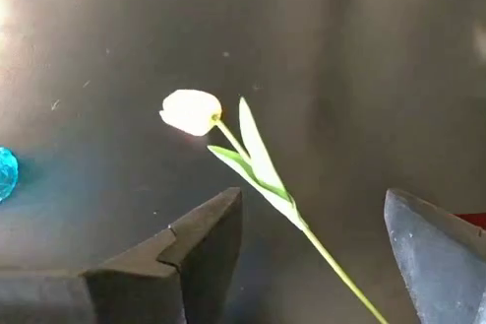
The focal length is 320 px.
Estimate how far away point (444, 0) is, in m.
0.319
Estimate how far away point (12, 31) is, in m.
0.296
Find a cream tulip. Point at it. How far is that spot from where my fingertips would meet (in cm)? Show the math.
Where the fingertips would meet: at (319, 205), depth ≈ 11.0 cm
Cream tulip: at (191, 112), depth ≈ 26.5 cm
Ahead = object depth - fingertip depth = 26.5 - 11.0 = 15.5 cm
Right of the fingertips ≈ -9.2 cm
Down from the fingertips ≈ -5.0 cm
Distance = √(ahead² + right² + down²) = √(15.5² + (-9.2)² + (-5.0)²) = 18.7 cm
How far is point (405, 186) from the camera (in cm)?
27.6
